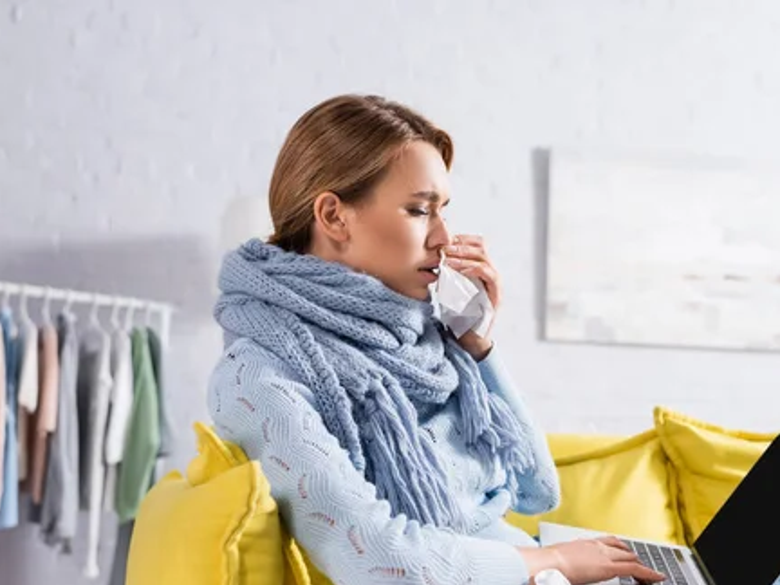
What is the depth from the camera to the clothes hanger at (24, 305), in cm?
307.4
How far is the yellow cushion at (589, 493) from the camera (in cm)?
216.4
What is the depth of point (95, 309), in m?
3.288
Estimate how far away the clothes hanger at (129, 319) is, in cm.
329.1
